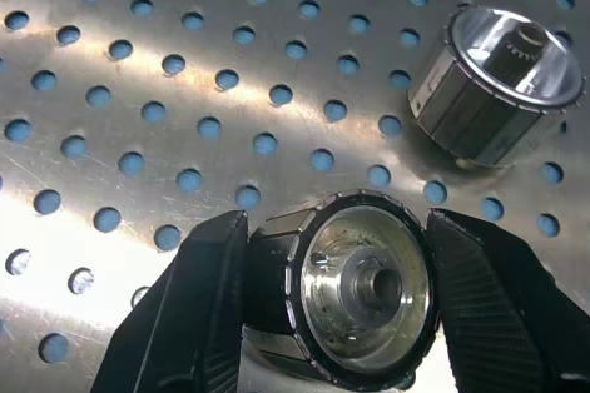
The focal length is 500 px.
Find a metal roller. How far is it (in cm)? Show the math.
Location: (504, 79)
Opposite edges: (451, 153), (537, 24)
Span in pixels = sqrt((537 - 451)**2 + (153 - 24)**2) = 155 px
Real span ~ 4.5 cm
Distance from the camera = focal length * real span / span in pixels = 500 * 4.5 / 155 = 14.5 cm
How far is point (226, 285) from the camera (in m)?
0.075
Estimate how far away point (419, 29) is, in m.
0.179
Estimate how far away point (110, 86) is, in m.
0.154
